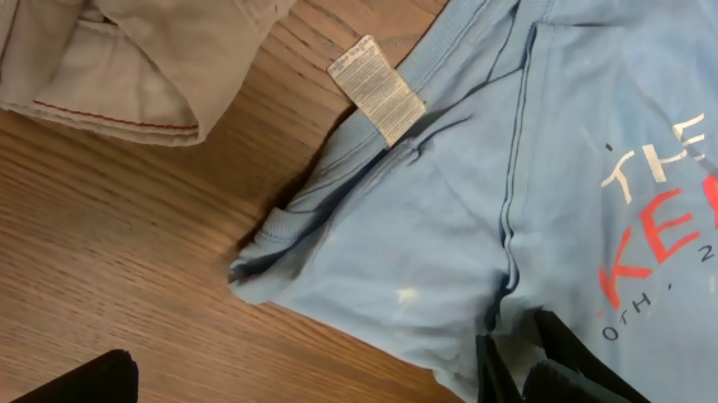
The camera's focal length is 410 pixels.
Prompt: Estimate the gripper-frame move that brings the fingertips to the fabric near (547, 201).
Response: Right: 0.128 m, then down: 0.020 m, then forward: 0.155 m

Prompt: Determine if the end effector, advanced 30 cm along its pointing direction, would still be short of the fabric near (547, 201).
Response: No

